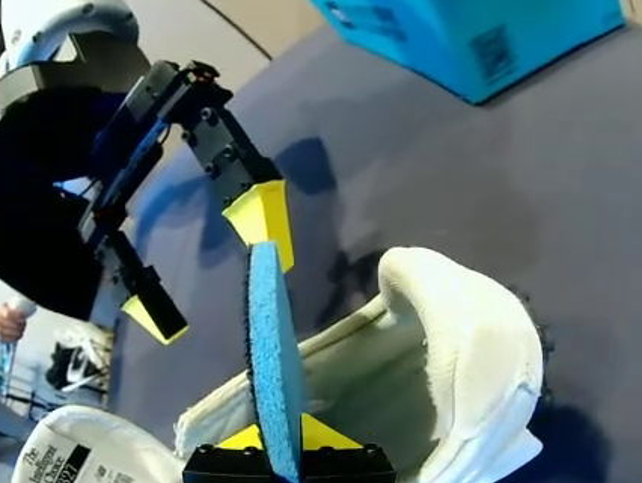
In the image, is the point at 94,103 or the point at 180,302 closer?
the point at 94,103

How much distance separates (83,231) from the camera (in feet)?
0.538

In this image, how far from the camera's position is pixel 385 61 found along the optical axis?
372mm

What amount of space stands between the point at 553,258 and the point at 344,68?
39.3 cm

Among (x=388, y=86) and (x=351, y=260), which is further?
(x=388, y=86)

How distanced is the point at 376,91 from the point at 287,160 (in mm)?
137

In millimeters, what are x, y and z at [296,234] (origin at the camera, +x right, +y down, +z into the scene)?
(-23, -6, 294)

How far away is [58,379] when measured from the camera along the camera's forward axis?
1.510 m

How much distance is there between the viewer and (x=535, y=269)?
0.155m

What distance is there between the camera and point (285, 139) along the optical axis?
40.5cm

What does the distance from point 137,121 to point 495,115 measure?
0.257 meters

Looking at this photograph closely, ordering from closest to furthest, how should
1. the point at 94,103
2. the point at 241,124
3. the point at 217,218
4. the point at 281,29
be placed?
the point at 94,103 < the point at 217,218 < the point at 241,124 < the point at 281,29

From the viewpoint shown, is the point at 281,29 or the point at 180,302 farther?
the point at 281,29

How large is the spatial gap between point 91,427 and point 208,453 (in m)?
0.058

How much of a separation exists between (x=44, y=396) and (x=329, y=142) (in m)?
2.918

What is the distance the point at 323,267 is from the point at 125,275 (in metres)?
0.148

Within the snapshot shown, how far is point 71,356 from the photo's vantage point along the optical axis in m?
1.658

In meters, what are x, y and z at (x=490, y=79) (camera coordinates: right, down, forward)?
(0.148, -0.147, 0.222)

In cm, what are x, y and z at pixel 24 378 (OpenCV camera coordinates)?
(-248.2, 101.1, 159.6)

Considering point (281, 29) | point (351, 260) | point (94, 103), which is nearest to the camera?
point (94, 103)

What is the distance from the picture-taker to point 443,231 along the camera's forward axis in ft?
0.674

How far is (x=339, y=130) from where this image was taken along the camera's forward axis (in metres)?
0.342

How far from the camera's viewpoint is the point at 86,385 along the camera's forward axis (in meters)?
1.729
